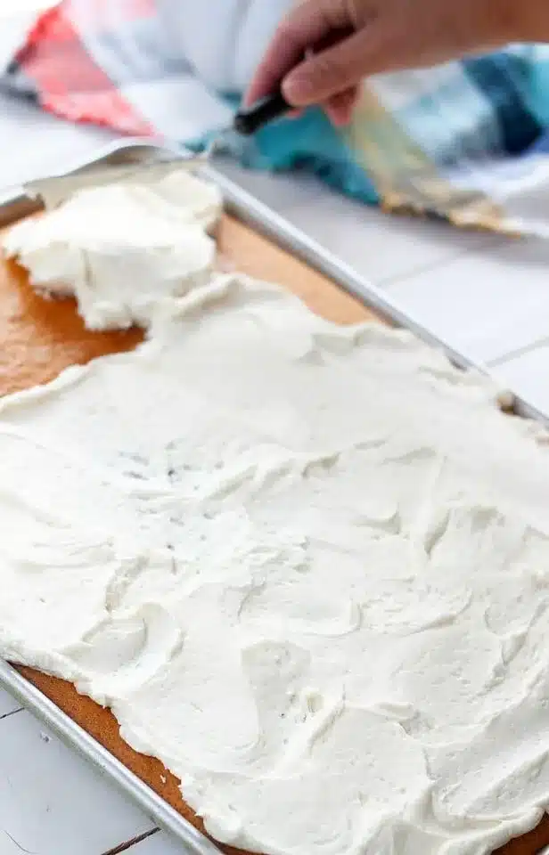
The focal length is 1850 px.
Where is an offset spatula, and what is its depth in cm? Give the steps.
Position in the image: (150, 158)
Edges: (27, 195), (289, 109)
Apparent span = √((289 - 27)² + (195 - 109)²) = 276 px
True span ≈ 24.0 cm
Distance from the camera = focal length · true span / apparent span = 1850 · 24.0 / 276 = 160.9 cm
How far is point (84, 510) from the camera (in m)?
1.383
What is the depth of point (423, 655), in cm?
131.8
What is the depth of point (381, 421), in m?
1.482
